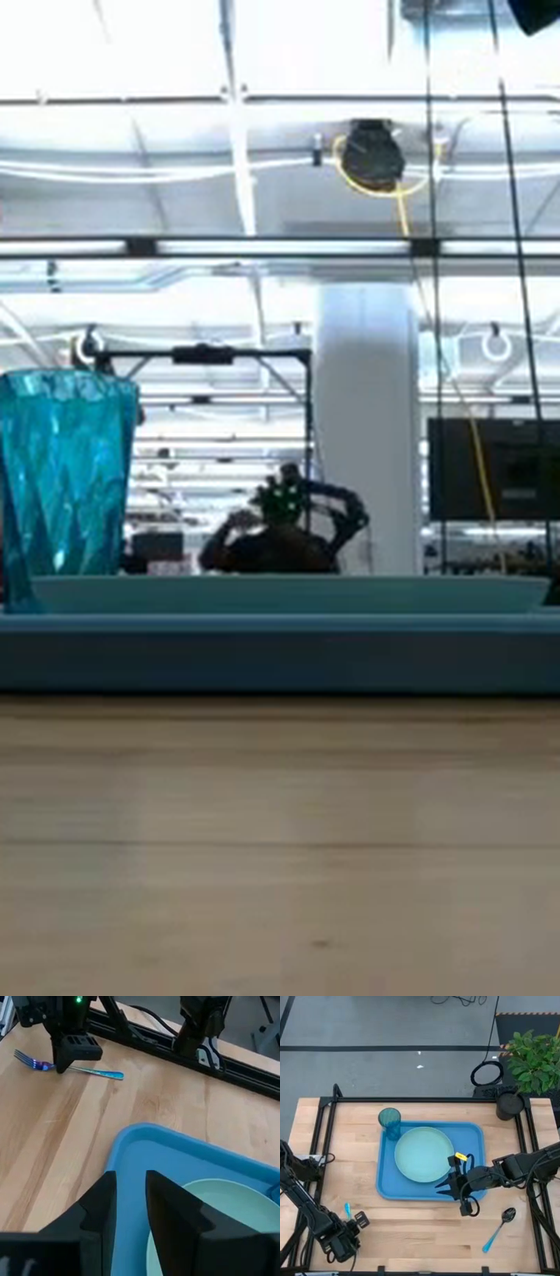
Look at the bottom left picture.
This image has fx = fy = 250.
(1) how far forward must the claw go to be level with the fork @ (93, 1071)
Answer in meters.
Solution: About 0.389 meters, forward only.
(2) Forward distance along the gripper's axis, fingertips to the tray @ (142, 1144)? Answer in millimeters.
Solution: Roughly 273 millimeters.
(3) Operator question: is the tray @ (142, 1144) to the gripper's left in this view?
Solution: No
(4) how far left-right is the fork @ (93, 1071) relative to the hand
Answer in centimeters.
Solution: Maybe 3.5 centimeters to the left.
